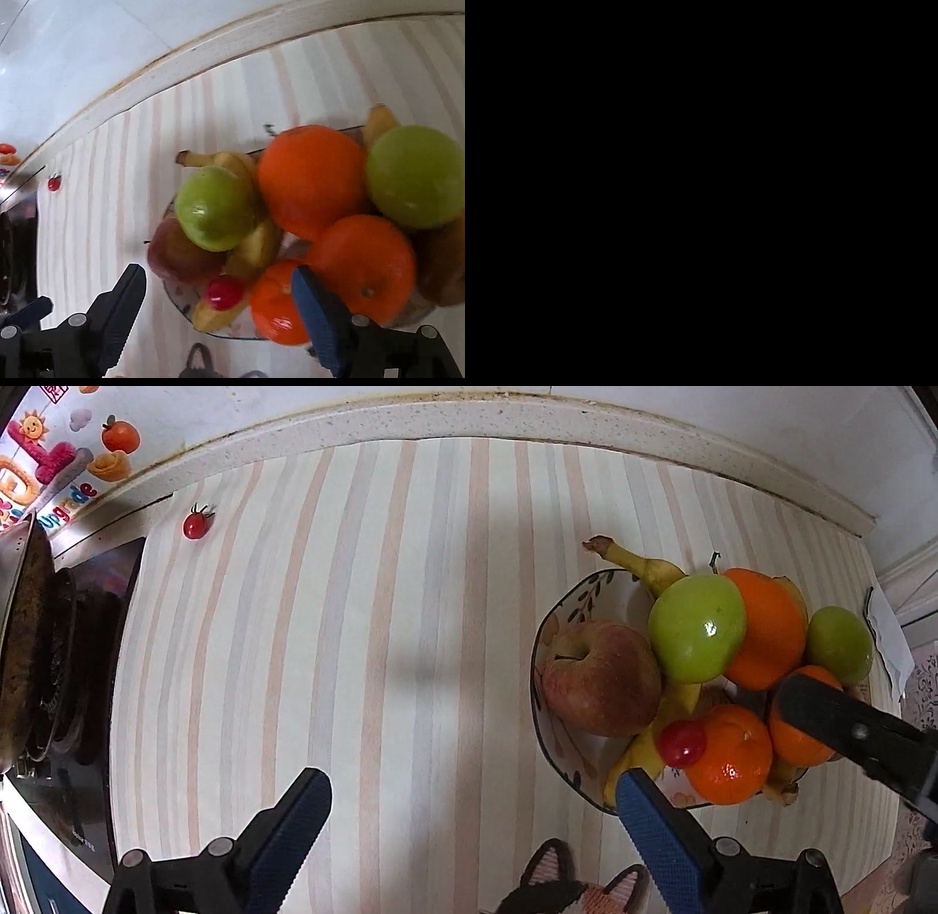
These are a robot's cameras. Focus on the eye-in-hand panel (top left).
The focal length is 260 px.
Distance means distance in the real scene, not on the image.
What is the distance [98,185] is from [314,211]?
33.7 cm

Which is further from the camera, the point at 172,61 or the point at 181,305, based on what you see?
the point at 172,61

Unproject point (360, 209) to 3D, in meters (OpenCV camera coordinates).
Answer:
(0.076, 0.011, 0.138)

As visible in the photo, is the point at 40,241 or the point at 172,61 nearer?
the point at 172,61

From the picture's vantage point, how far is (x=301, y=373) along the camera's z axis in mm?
182

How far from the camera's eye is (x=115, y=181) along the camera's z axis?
0.343 metres

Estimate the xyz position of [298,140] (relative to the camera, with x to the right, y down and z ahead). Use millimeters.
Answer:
(41, -31, 156)

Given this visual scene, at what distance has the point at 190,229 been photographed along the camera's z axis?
164 mm

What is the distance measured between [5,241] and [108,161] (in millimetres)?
360

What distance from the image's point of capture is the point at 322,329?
75 mm

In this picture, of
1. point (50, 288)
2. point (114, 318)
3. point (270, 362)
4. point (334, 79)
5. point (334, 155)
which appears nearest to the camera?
point (114, 318)

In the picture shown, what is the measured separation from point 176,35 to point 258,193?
221 mm

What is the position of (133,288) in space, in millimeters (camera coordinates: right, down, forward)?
(-40, 41, 94)

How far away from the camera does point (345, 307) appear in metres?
0.079

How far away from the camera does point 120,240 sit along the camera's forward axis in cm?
31.4

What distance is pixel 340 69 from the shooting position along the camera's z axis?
23.5 centimetres

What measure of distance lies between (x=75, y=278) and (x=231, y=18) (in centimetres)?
43.9

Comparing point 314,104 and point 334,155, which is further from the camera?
point 314,104

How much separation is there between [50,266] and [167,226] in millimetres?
377

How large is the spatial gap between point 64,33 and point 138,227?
265 millimetres

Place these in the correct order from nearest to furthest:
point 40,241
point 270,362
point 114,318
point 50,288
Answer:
point 114,318
point 270,362
point 50,288
point 40,241

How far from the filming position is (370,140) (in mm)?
164

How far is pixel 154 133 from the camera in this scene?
32.8cm
